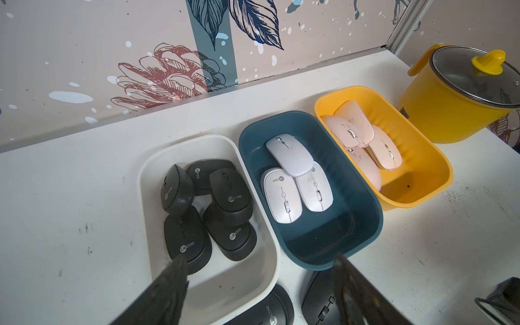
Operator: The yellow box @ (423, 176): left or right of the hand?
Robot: right
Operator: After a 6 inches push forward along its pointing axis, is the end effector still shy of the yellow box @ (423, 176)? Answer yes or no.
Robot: Yes.
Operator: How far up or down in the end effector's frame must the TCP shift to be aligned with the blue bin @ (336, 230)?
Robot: Down by 6.2 inches.
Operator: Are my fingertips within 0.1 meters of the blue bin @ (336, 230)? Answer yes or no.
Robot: No.
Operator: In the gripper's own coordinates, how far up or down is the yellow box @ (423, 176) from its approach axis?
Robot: Down by 3.9 inches.
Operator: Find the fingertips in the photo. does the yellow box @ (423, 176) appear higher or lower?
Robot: Higher.
